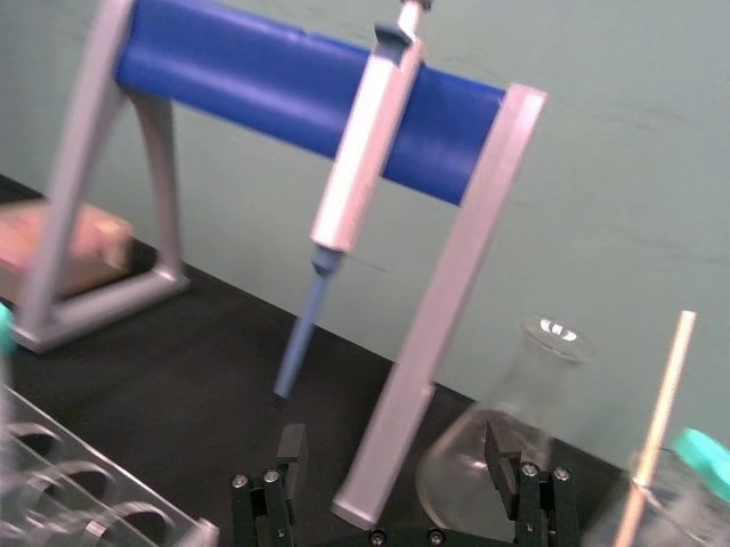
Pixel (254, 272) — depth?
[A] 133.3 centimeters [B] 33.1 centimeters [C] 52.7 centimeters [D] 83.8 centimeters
[D] 83.8 centimeters
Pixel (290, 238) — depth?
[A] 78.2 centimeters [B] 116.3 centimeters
[A] 78.2 centimeters
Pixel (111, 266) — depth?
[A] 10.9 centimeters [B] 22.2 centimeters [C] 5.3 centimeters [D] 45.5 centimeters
[D] 45.5 centimeters
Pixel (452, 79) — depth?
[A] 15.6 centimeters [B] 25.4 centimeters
[B] 25.4 centimeters
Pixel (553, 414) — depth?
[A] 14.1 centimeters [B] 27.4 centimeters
[B] 27.4 centimeters
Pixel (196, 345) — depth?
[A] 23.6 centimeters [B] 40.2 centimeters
[B] 40.2 centimeters
